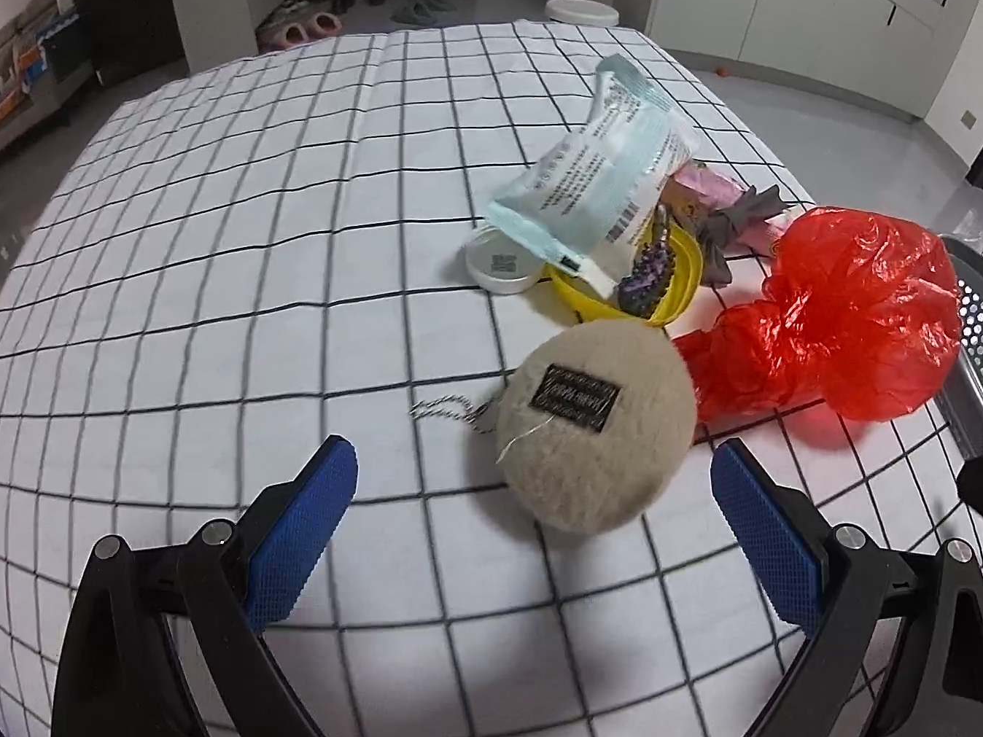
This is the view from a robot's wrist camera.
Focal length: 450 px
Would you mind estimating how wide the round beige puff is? 7cm
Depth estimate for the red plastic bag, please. 15cm
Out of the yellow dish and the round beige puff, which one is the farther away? the yellow dish
